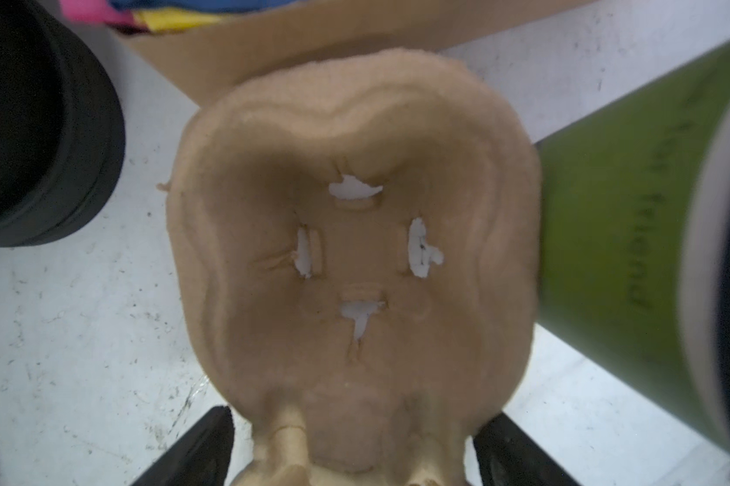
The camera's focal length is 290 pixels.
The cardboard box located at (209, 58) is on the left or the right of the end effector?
Left, as far as I can tell.
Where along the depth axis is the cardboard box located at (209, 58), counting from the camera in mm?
Close to 82 millimetres.
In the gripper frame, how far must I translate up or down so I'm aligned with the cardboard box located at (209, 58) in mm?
Just 97 millimetres up.
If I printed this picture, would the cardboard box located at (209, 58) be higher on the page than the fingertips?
Yes.
